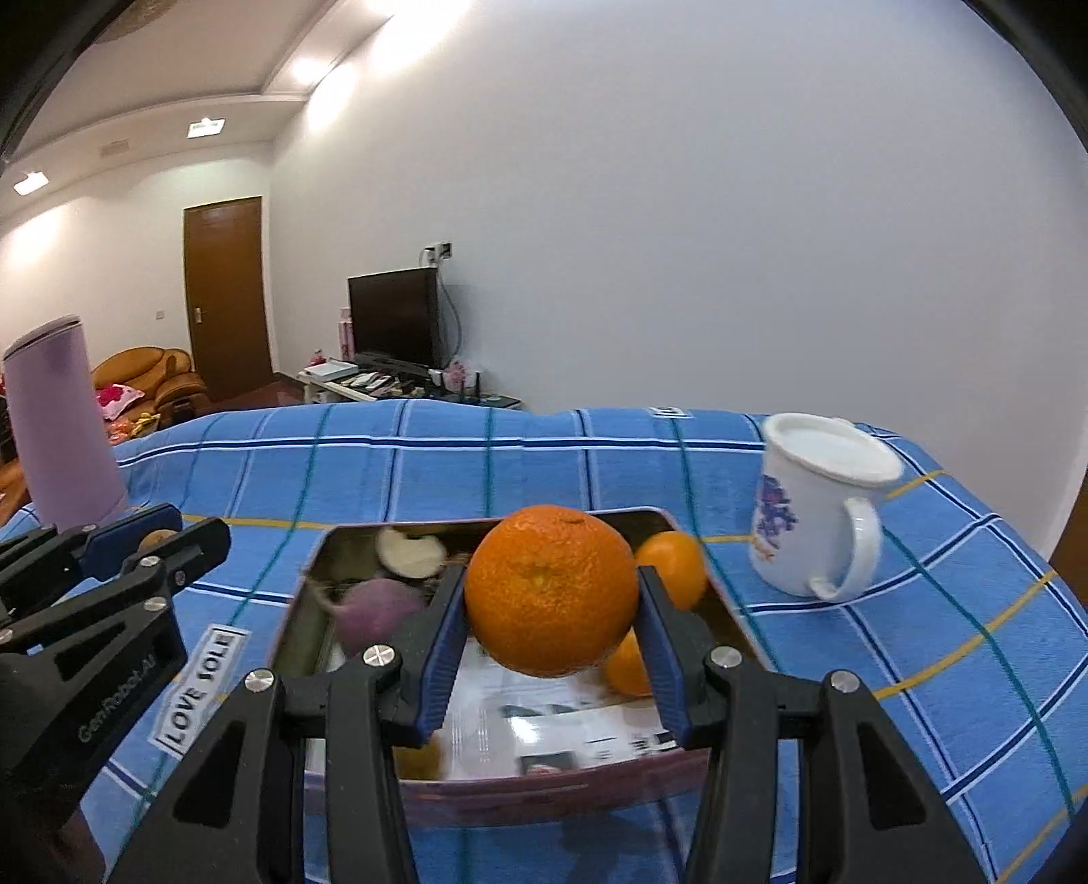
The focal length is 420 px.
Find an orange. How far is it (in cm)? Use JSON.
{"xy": [553, 578], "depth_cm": 9.4}
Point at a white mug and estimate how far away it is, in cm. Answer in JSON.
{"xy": [825, 477], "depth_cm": 19.0}
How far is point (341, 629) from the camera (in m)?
0.152
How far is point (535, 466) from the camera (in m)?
0.317
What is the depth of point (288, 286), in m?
2.970
